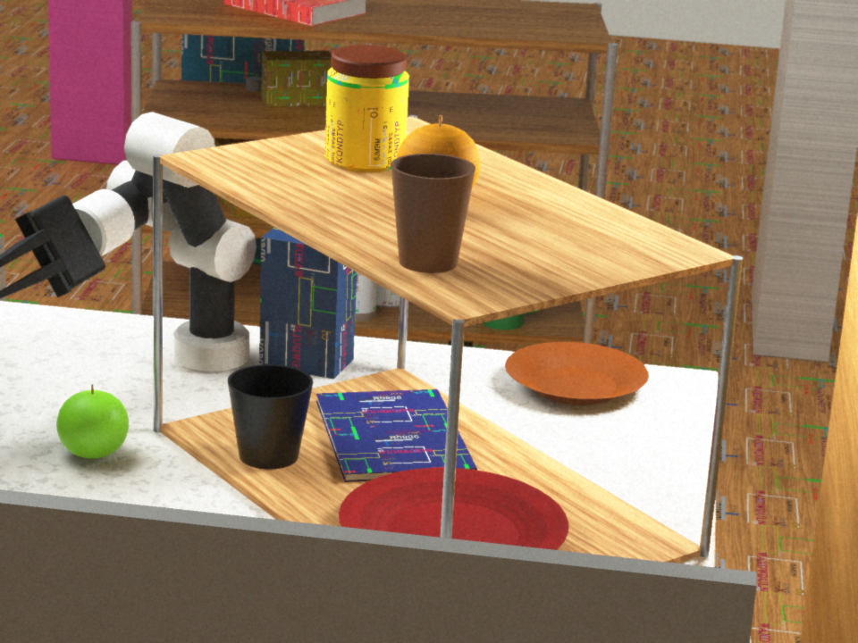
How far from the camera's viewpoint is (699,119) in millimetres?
5637

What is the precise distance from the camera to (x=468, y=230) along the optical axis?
1.80m

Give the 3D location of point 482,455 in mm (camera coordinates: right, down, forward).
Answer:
(53, 135, 2035)

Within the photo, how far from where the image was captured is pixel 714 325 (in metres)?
4.19

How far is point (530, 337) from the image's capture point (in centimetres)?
357.5

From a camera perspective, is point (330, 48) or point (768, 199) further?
point (330, 48)

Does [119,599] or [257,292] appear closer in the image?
[119,599]

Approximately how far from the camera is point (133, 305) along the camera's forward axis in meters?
3.54

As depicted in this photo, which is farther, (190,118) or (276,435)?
(190,118)

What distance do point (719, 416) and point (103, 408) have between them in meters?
0.60

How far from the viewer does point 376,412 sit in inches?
82.65

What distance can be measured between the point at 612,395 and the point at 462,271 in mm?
531

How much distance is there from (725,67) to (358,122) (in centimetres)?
442.2

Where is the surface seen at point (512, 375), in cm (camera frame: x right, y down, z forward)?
(9.0, 5.9, 219.2)

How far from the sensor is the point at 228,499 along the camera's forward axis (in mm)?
1933

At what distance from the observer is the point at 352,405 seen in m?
2.11

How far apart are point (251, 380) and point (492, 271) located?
396 mm
